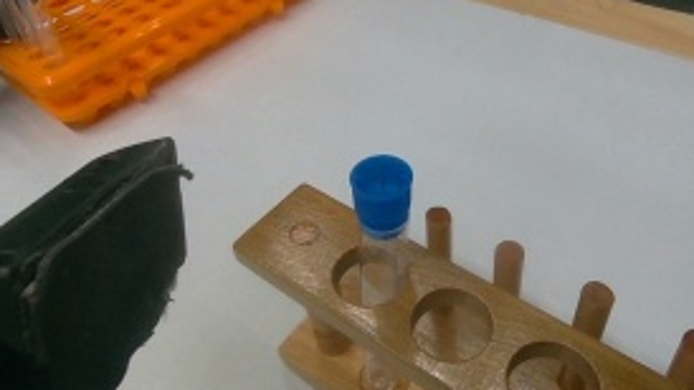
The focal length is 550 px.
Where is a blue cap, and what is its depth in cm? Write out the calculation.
Pixel: (381, 176)
Opposite edges: (381, 155), (381, 236)
Apparent size = 236 - 155 = 81 px
True size ~ 2.1 cm
Distance from the camera = focal length * true size / apparent size = 550 * 2.1 / 81 = 14.3 cm
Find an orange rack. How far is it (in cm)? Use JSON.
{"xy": [148, 16], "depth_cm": 40.1}
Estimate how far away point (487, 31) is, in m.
0.42
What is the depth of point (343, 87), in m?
0.39
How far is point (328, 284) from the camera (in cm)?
16.6
